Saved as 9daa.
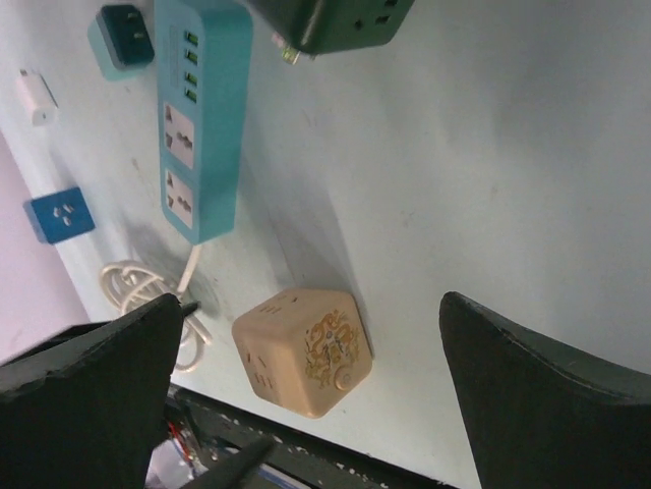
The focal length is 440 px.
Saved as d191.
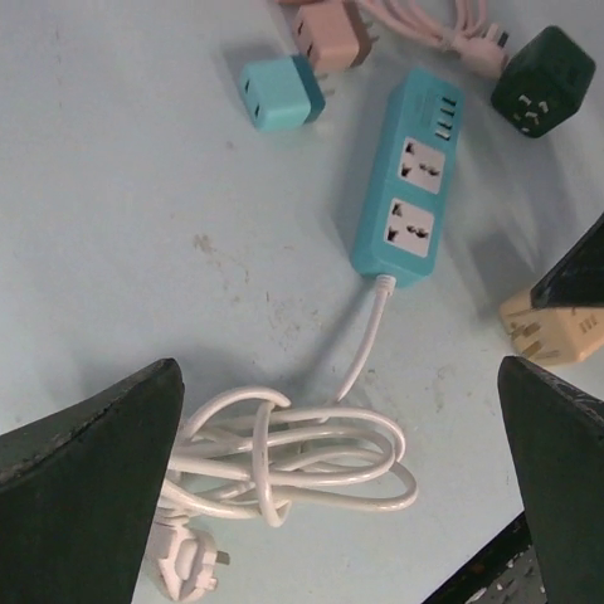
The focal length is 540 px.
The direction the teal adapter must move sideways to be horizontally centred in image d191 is left.
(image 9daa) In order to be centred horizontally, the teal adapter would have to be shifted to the right.
